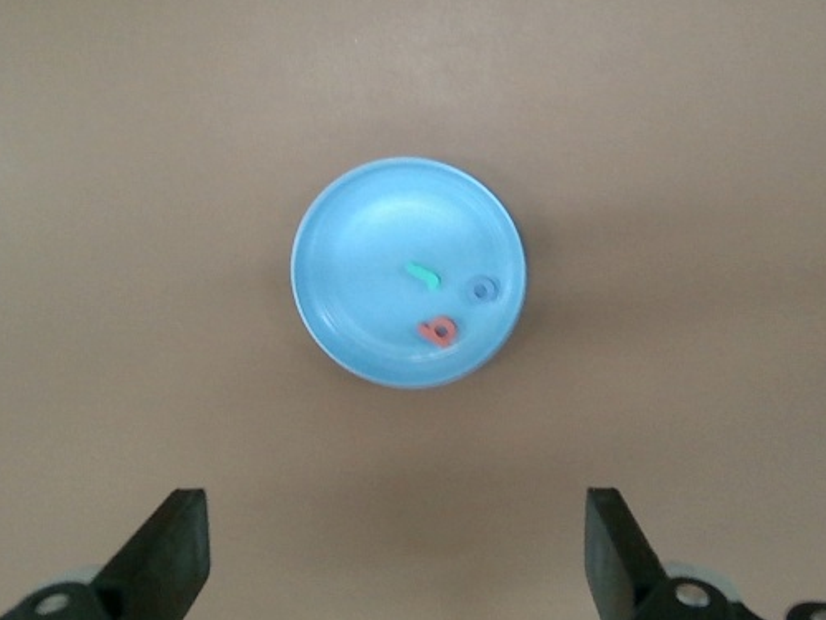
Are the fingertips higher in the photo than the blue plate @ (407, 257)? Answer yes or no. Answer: No
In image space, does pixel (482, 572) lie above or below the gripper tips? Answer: Below
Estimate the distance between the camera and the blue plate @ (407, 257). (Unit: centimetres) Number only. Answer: 55.8
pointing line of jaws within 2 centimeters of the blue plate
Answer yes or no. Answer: No
